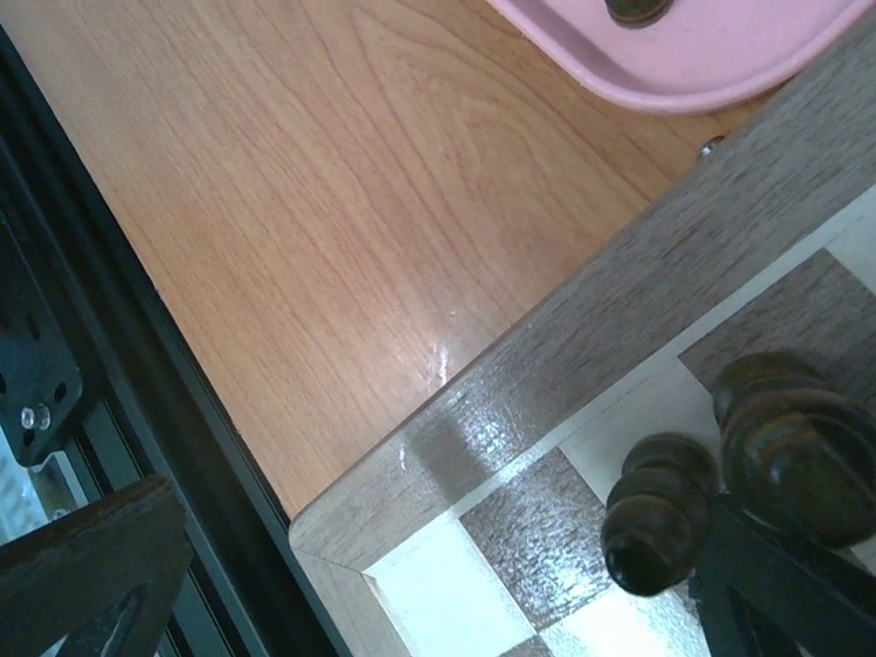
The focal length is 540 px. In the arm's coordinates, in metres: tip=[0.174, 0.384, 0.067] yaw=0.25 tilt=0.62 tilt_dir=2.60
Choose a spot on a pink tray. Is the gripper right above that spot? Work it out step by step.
Pink tray: pixel (713, 54)
Where the gripper would land: (501, 476)
Offset right in the image ~ 0.041 m
Offset up in the image ~ 0.095 m
Image right, in the arm's axes = (cos(yaw), sin(yaw)) = (cos(0.25), sin(0.25)) = (0.969, 0.247)
Image up, in the arm's axes = (-sin(yaw), cos(yaw)) = (-0.247, 0.969)
Move = offset right * image right + offset up * image up = 0.041 * (0.969, 0.247) + 0.095 * (-0.247, 0.969) = (0.016, 0.102) m
Goal = tip + move = (0.174, 0.384) + (0.016, 0.102) = (0.190, 0.486) m
Distance to move = sqrt(0.016**2 + 0.102**2) = 0.103 m
Lined up (within 0.02 m)? 0.103 >= 0.02, so no
